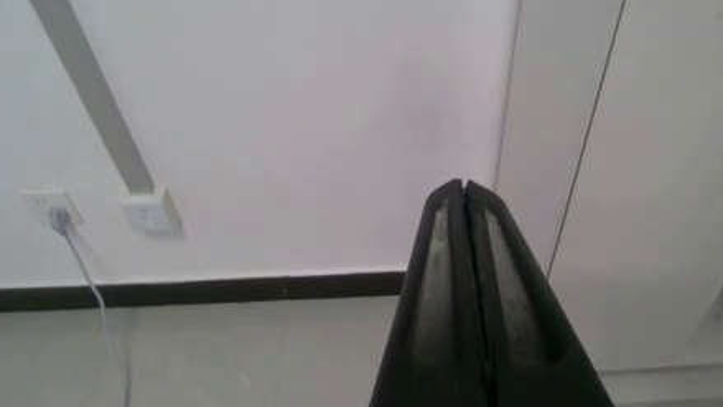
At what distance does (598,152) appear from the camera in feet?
1.409

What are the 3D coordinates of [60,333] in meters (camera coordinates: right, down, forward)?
(-0.491, 0.214, 0.922)

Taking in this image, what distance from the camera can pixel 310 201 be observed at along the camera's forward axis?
79.6cm

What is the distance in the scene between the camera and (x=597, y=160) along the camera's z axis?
0.435 meters

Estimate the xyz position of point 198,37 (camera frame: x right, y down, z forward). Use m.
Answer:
(-0.182, -0.186, 0.632)

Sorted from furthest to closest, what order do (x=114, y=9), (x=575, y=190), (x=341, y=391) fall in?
(x=341, y=391), (x=114, y=9), (x=575, y=190)

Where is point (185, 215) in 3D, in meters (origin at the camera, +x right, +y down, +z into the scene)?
(-0.255, 0.018, 0.813)

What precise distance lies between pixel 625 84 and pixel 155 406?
0.786m

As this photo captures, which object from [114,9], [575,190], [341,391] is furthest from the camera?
[341,391]

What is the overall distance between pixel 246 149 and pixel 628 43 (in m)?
0.503

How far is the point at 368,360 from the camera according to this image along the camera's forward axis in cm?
86.1

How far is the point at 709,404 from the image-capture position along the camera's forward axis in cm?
78.6

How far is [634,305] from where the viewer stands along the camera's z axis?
595 millimetres

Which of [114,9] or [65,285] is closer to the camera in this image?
[114,9]

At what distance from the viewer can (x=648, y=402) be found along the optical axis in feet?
2.604

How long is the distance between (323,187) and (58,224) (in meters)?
0.379

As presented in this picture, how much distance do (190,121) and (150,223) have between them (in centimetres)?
18.0

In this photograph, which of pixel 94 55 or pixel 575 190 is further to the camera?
pixel 94 55

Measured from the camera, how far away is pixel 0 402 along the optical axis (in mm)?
856

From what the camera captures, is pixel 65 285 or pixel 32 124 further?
pixel 65 285

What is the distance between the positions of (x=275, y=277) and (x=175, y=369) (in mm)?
209

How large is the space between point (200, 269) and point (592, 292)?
607 millimetres

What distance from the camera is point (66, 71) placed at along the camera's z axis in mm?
645
